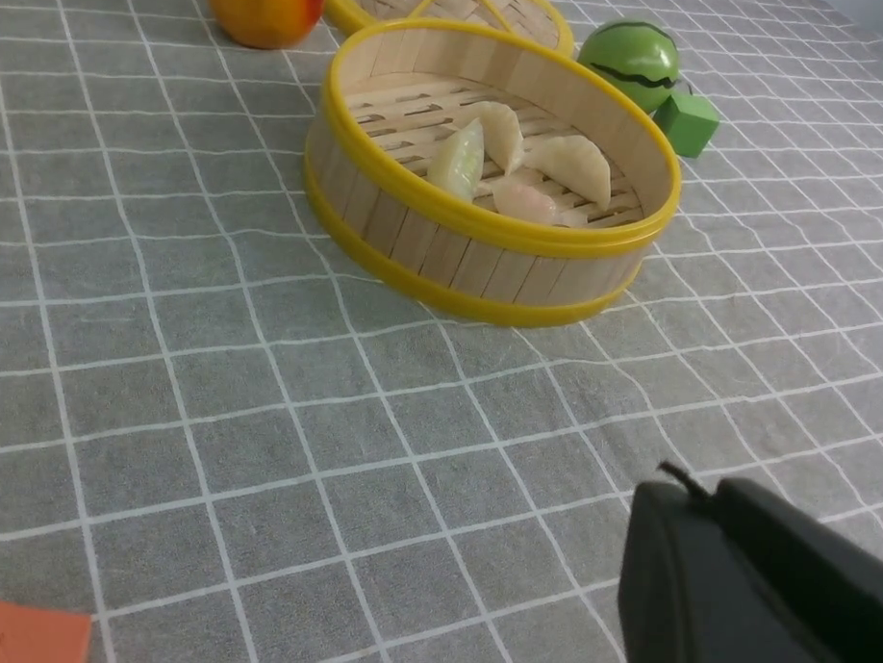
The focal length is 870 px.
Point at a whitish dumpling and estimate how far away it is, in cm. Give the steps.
Position in the image: (568, 159)
Edges: (542, 143), (610, 183)
Size in the image = √((610 - 542)² + (183 - 143)²) = 79 px
True size ≈ 5.0 cm
Distance from the camera = focal length × true size / size in the image = 870 × 5.0 / 79 = 55.1 cm
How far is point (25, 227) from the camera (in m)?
0.448
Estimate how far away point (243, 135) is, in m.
0.567
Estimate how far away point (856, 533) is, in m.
0.465
